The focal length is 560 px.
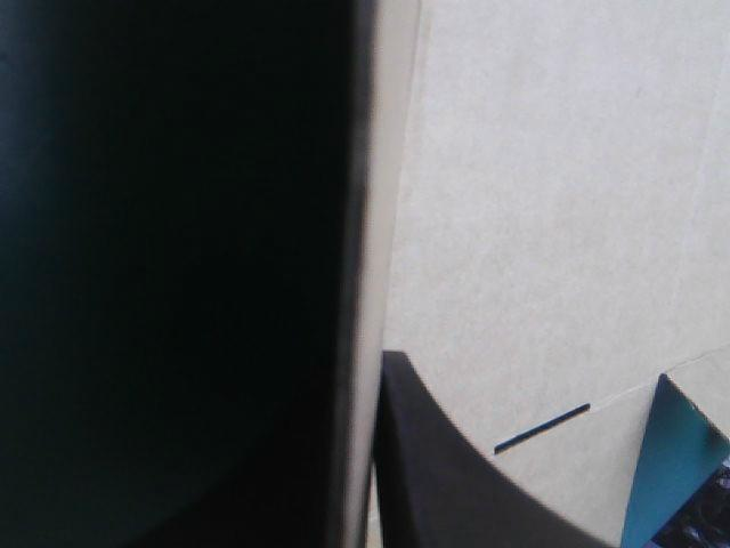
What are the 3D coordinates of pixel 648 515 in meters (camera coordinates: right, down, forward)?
(0.139, 0.130, 0.276)

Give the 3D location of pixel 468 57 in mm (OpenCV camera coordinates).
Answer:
(29, -51, 153)

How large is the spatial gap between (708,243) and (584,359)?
0.103m

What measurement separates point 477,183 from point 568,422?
0.405 feet

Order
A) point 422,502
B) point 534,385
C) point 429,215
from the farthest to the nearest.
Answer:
1. point 534,385
2. point 429,215
3. point 422,502

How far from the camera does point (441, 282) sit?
0.551 ft

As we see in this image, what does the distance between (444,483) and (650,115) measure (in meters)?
0.194

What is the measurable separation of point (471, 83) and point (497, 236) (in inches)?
1.94

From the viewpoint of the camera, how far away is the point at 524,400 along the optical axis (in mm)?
210

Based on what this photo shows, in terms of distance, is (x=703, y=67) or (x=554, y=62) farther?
(x=703, y=67)

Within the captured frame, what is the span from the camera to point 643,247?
23.8cm

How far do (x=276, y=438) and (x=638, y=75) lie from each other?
0.622ft

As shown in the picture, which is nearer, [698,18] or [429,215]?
[429,215]

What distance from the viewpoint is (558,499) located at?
0.242 m

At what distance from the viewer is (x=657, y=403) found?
0.278 meters

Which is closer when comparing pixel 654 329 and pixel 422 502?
pixel 422 502

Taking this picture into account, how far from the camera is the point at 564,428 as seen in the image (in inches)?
9.14

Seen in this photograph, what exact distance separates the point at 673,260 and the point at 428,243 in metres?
0.156

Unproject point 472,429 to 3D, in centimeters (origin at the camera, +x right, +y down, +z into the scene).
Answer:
(3.9, 6.3, 19.4)

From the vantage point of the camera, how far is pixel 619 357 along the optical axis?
0.247 m

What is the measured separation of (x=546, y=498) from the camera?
0.770ft

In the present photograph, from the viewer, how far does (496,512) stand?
65 millimetres

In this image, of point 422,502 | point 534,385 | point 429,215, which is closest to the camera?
point 422,502
